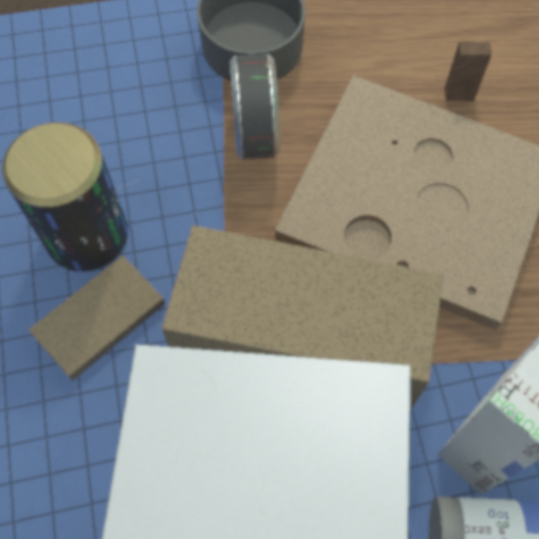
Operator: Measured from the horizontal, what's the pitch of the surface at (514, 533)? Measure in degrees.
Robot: 6 degrees
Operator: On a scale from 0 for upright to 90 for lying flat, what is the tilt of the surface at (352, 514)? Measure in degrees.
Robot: 90 degrees
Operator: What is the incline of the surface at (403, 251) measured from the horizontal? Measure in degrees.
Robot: 0 degrees
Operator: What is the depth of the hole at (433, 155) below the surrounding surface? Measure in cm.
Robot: 0.6 centimeters
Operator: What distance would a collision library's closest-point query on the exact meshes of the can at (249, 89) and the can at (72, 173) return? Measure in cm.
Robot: 10.0 centimeters
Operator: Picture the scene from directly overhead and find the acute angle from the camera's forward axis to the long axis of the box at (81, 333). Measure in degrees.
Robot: 48 degrees
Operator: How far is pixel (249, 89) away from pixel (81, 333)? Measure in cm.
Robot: 22.4 centimeters
